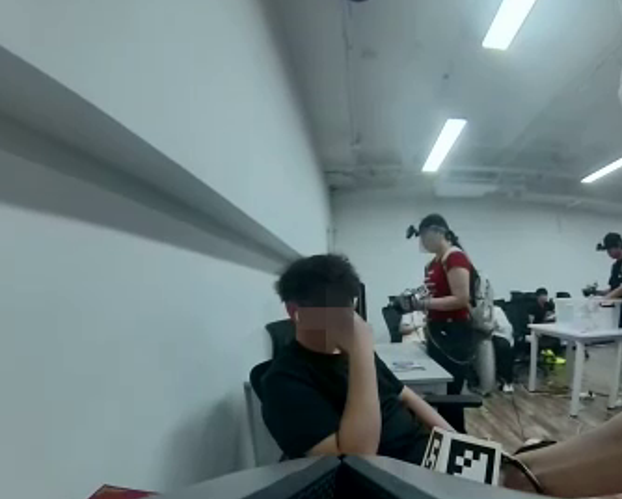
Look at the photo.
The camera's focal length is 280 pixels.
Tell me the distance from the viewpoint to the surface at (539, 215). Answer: 4.3 meters
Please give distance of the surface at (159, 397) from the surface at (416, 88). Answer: 3.3 meters
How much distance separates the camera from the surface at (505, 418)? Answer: 1.9 meters
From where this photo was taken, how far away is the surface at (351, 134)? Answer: 3.6 meters
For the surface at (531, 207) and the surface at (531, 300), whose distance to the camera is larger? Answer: the surface at (531, 207)
